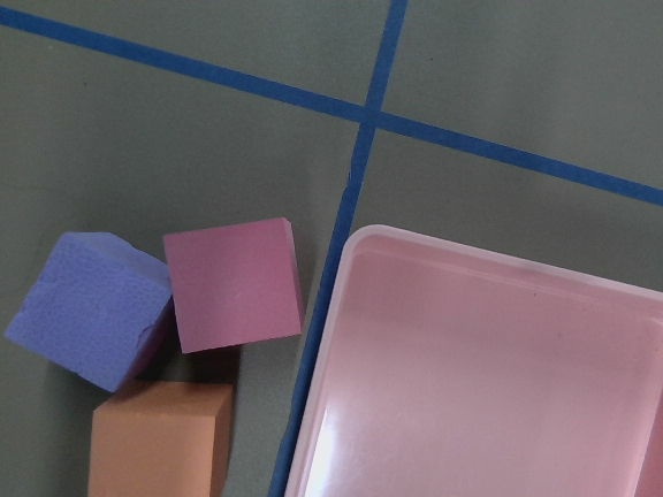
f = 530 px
In the photo, is the pink tray at (504, 403) further right or further left than the orange cube at (162, 431)?
=> right
Centring the purple cube at (93, 313) horizontally in the frame: does it need to travel right or left?
=> right
Toward which side of the frame must the magenta cube at (234, 273) be moved to get to the pink tray at (504, 403)? Say left or right.
=> right
Would you say the magenta cube at (234, 273) is narrower than 3 cm? True or false?
=> false
